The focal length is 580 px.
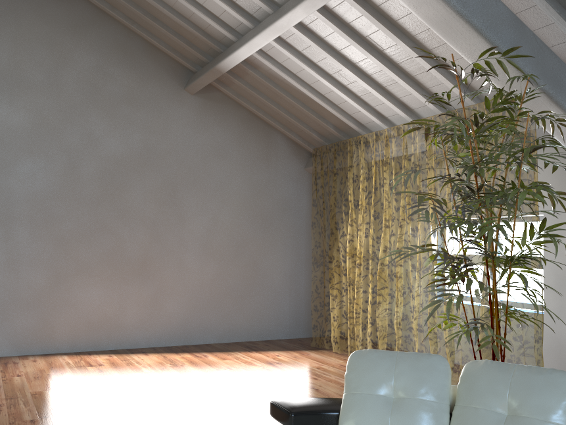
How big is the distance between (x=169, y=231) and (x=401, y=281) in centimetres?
1508

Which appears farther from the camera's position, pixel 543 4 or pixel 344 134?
pixel 344 134

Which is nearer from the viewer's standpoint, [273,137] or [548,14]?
[548,14]

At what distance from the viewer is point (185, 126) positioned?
24.5 ft

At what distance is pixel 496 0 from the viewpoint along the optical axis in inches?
148

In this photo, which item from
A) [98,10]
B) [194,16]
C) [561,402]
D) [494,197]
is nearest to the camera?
[561,402]

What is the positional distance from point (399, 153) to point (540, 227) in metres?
12.3

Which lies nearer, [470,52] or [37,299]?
[470,52]

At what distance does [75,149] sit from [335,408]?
5155 millimetres

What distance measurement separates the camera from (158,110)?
7.31 m

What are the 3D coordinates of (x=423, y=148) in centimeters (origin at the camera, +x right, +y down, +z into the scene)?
(350, -159, 1452)

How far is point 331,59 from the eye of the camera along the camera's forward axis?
5.71 metres

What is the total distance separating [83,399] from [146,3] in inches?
165

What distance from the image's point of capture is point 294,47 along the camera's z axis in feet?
19.4

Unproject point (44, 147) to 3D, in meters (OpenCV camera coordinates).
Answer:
(-2.73, -0.74, 6.67)

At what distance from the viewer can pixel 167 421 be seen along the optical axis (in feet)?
13.7

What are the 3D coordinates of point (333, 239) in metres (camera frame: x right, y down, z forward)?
(2.21, 1.16, 25.46)

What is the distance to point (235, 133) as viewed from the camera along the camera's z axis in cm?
777

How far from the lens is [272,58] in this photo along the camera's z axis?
20.7ft

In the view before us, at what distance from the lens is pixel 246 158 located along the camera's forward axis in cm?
783

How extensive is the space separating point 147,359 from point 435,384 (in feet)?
14.7

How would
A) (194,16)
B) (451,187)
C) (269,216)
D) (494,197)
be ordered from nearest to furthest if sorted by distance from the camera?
1. (494,197)
2. (451,187)
3. (194,16)
4. (269,216)

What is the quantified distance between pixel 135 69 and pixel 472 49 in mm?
4576
